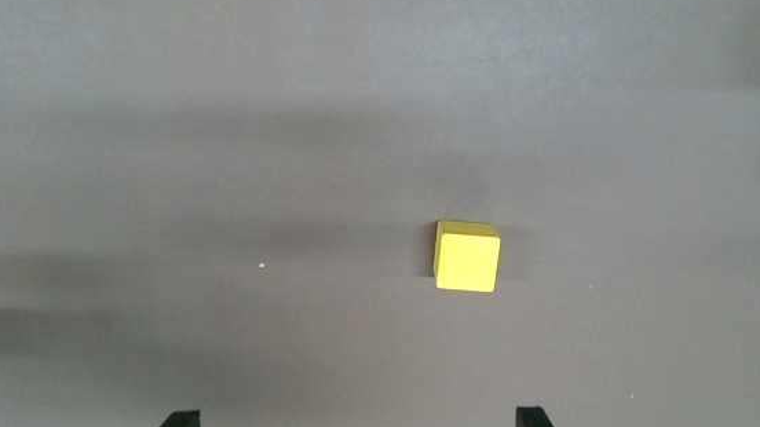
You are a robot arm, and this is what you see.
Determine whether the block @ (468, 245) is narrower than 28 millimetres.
no
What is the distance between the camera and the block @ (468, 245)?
around 17.7 inches
